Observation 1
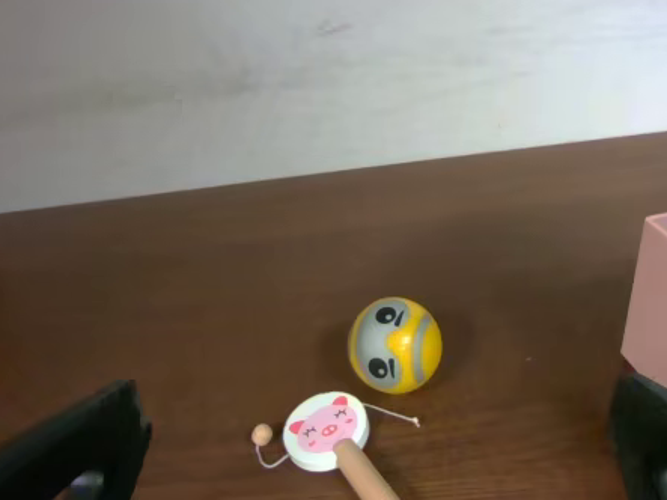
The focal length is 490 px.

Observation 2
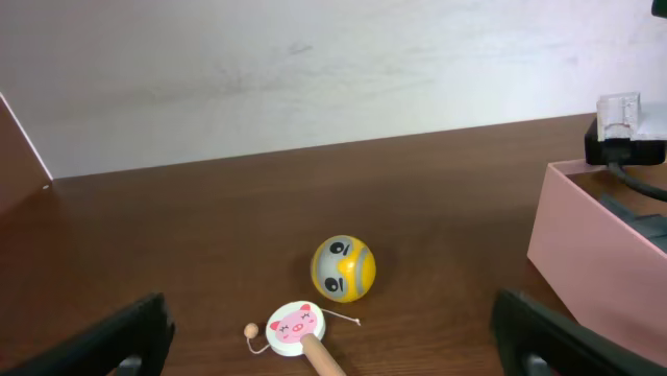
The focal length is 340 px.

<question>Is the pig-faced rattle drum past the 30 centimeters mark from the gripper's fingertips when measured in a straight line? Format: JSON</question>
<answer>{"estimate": false}</answer>
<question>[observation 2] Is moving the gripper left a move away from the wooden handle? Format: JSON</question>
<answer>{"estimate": false}</answer>
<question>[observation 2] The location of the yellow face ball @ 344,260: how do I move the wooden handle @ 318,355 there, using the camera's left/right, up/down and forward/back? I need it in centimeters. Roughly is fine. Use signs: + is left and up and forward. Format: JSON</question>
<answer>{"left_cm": -2, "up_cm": 7, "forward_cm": 3}</answer>
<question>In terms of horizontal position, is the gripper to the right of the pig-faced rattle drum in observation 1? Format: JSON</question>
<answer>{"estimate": true}</answer>
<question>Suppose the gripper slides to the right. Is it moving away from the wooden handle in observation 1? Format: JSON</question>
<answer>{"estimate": true}</answer>
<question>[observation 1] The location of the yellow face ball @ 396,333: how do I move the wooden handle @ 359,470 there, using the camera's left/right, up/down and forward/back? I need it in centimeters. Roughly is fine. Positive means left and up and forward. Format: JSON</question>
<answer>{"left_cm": -2, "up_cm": 7, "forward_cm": 3}</answer>
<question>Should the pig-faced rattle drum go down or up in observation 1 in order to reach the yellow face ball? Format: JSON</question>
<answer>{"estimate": "up"}</answer>
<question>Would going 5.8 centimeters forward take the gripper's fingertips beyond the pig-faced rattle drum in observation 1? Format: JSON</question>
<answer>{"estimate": false}</answer>
